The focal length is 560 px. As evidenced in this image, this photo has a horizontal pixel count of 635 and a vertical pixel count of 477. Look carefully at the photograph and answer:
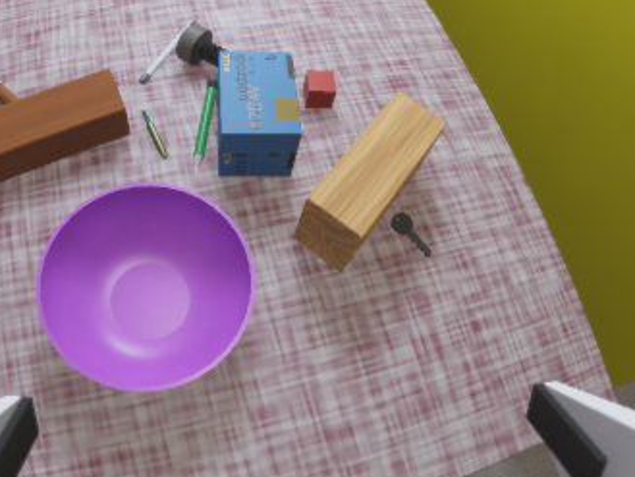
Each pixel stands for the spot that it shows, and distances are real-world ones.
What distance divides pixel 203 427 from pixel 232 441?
0.075ft

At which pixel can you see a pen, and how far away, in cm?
(205, 124), 47.4 cm

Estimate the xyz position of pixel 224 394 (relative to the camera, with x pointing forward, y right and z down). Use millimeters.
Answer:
(392, -66, 114)

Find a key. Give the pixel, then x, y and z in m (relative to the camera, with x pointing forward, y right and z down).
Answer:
(408, 228), at (0.474, 0.078, -0.008)

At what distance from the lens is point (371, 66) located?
1.808 feet

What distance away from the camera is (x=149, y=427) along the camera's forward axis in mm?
371

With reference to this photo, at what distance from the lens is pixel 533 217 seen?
511 mm

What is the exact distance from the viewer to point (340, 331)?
1.408ft

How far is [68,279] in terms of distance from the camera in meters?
0.384

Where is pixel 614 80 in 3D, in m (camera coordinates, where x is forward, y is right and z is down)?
(0.623, 0.380, -0.198)

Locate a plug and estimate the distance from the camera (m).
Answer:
(155,136), 0.463 m

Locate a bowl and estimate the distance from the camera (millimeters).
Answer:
(145, 286), 410 millimeters

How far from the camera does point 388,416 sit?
1.338 ft

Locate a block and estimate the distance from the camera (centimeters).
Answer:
(367, 180), 40.8 centimeters

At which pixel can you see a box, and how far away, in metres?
(257, 114), 0.421 metres

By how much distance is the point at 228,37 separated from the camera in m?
0.535

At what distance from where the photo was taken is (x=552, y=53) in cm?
71.8
